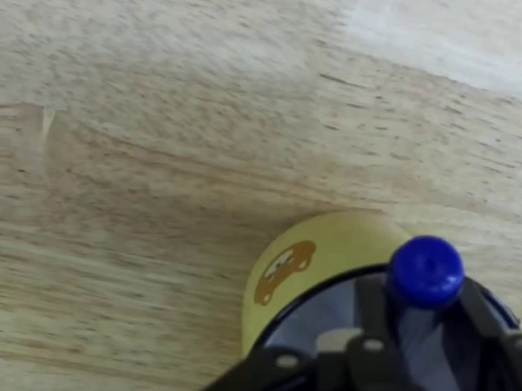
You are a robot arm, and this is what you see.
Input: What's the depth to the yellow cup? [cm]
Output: About 21.1 cm.
